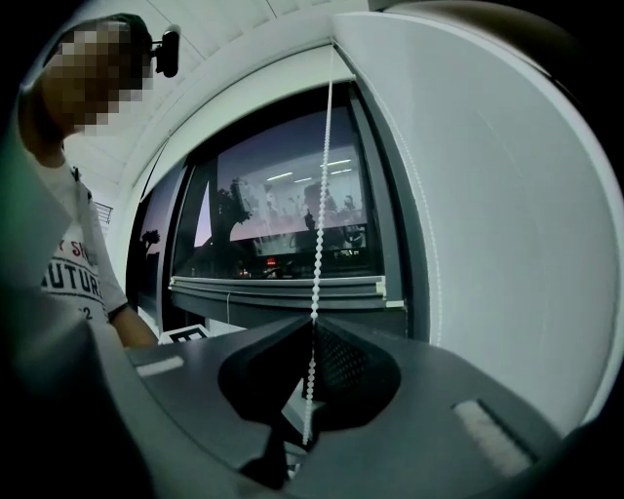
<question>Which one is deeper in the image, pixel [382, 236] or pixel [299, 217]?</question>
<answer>Pixel [299, 217].</answer>
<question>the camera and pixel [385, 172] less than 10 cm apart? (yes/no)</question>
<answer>No.</answer>
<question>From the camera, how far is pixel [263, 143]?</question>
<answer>47.9 cm.</answer>
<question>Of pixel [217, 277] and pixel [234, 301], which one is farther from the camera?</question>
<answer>Pixel [217, 277].</answer>
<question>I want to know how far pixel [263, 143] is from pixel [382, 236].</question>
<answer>53.8 cm.</answer>
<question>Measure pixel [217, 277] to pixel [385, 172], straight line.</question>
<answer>54.0 cm.</answer>
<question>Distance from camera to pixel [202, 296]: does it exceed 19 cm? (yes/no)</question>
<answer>Yes.</answer>
